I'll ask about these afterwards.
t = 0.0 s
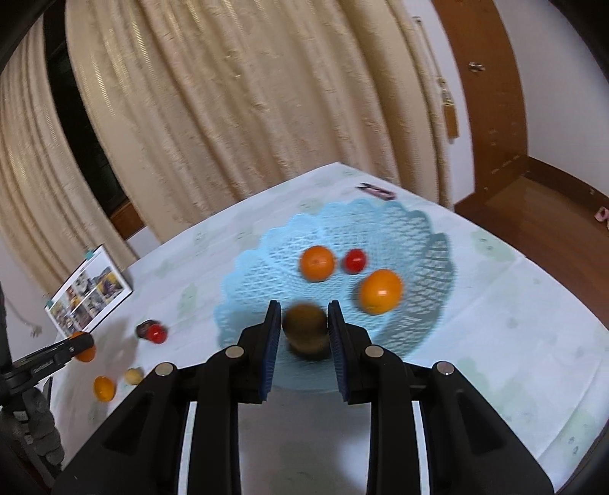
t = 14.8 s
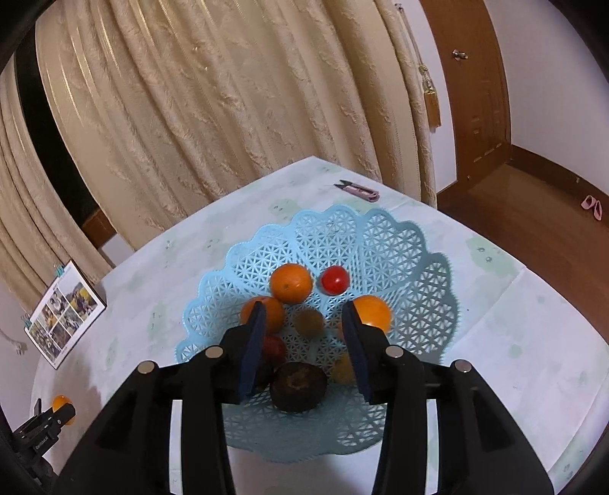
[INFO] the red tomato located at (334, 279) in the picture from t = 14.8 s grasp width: 2.8 centimeters.
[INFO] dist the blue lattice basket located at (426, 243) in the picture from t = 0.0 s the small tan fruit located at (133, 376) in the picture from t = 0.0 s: 37.6 centimeters.
